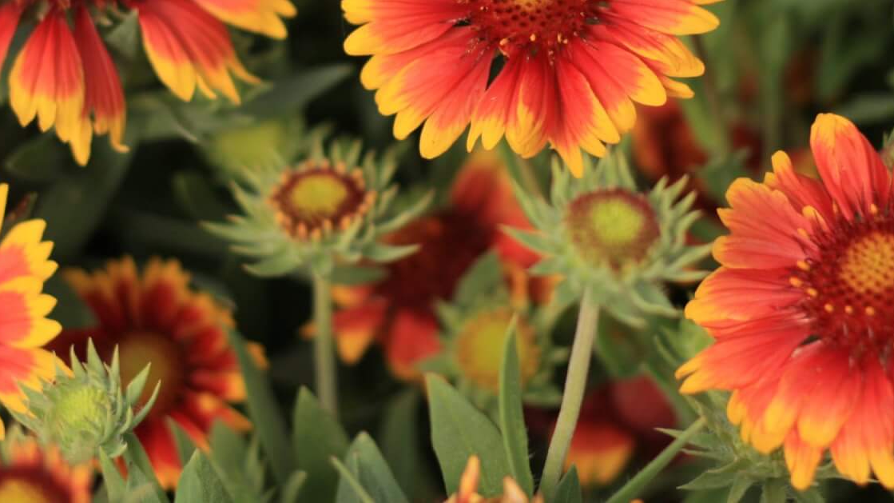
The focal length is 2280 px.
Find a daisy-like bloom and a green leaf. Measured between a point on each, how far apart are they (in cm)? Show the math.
Daisy-like bloom: at (892, 299), depth: about 36.6 cm
Green leaf: at (513, 410), depth: about 38.8 cm
Gap across the image: about 6.4 cm
Depth gap = 38.8 - 36.6 = 2.2 cm
Distance = sqrt(gap across the image^2 + depth gap^2) = sqrt(6.4^2 + 2.2^2) = 6.8 cm
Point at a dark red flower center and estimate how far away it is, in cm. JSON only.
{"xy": [884, 282], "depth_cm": 36.8}
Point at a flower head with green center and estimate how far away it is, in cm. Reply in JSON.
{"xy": [319, 213], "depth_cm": 43.0}
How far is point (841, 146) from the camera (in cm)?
38.2
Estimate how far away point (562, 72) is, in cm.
39.4
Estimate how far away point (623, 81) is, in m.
0.39
